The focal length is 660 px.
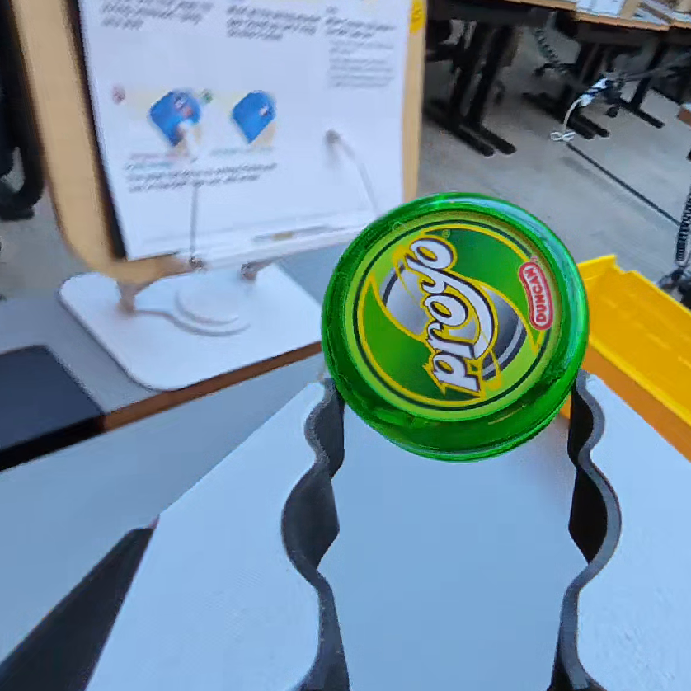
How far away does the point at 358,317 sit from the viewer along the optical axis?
0.137 meters

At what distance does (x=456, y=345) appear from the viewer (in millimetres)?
131

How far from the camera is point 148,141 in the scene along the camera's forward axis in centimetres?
49.9

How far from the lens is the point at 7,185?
1.498 m

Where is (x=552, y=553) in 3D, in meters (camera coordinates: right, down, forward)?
(0.193, 0.193, 0.559)

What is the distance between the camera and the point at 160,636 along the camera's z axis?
77mm

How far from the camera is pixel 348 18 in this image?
1.901ft

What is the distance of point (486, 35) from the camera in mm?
3367

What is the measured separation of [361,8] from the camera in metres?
0.587

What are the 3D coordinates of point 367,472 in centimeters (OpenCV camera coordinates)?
(2.7, 11.9, 59.0)

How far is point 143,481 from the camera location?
53.5 cm
